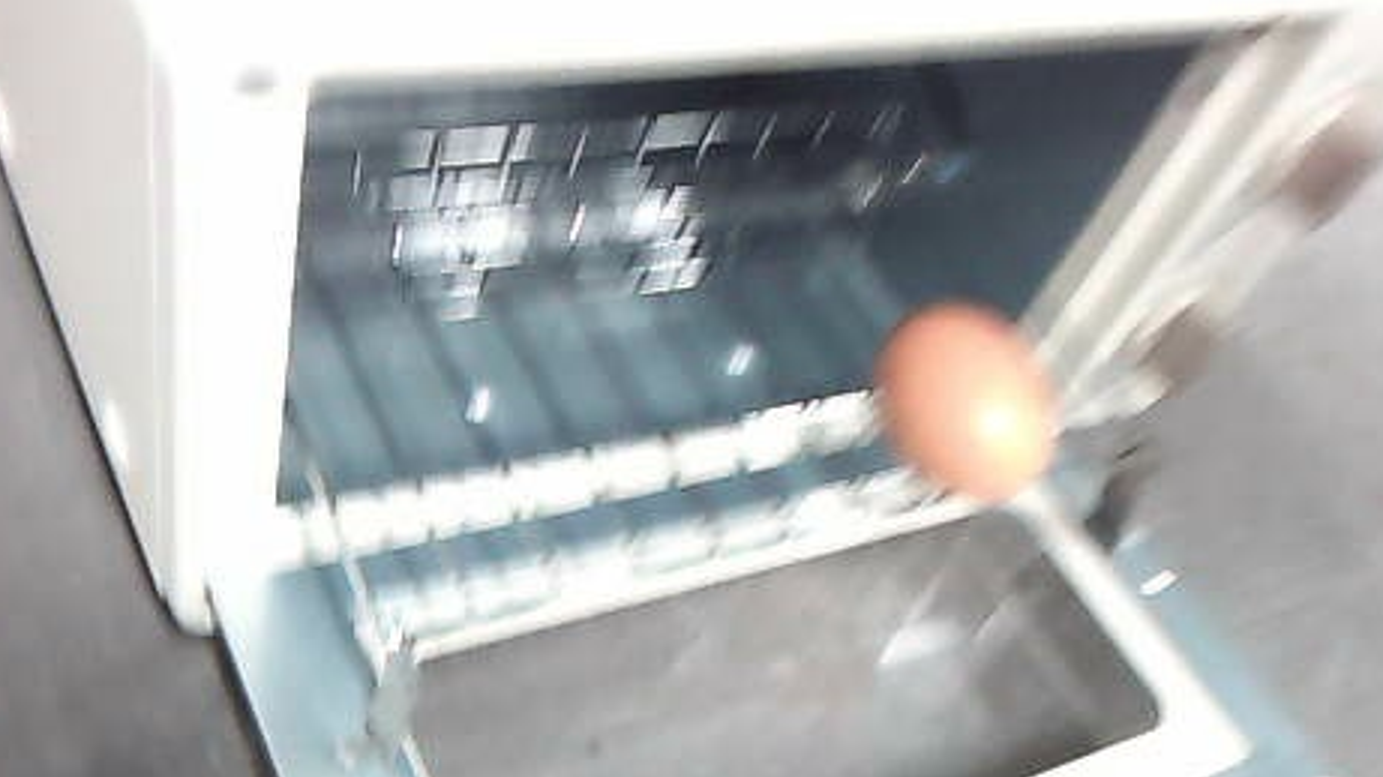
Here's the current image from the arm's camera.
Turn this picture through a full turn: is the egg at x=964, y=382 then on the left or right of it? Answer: right
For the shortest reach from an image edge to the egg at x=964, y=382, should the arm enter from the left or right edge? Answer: right
